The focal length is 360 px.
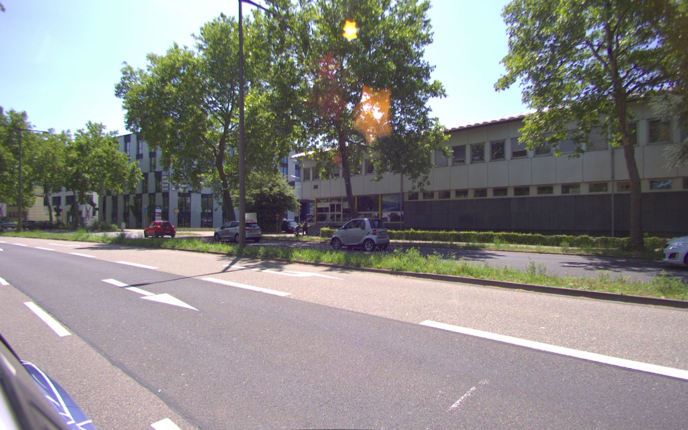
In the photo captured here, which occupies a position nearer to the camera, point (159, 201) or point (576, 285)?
point (576, 285)

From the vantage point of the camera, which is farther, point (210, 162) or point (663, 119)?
point (210, 162)

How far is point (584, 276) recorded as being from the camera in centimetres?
879

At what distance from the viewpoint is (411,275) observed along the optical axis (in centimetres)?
923

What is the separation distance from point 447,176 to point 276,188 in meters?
22.2

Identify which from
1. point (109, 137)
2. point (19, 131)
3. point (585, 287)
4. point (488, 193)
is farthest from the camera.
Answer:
point (109, 137)

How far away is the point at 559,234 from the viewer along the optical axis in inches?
952

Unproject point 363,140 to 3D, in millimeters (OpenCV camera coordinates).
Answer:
(1432, -4037, 20336)

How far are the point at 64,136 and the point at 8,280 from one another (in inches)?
2404

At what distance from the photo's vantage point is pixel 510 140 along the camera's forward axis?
2593 centimetres

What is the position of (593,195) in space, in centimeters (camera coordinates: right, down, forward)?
(1633, -115, 2290)

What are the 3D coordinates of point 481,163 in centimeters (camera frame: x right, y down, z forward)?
(1091, -375, 2732)

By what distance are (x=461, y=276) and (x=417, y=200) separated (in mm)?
23726

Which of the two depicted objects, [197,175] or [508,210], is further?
[197,175]

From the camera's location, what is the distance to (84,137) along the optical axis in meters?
49.0

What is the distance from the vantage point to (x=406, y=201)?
3222 centimetres

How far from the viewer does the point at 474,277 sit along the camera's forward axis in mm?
8415

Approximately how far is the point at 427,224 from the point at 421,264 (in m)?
21.8

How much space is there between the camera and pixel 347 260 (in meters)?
11.0

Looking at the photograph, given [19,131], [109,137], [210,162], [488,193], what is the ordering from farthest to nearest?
[109,137] > [19,131] > [210,162] > [488,193]

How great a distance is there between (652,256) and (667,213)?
36.3ft

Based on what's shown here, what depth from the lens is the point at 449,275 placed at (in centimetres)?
869

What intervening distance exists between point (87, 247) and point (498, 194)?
29.9m
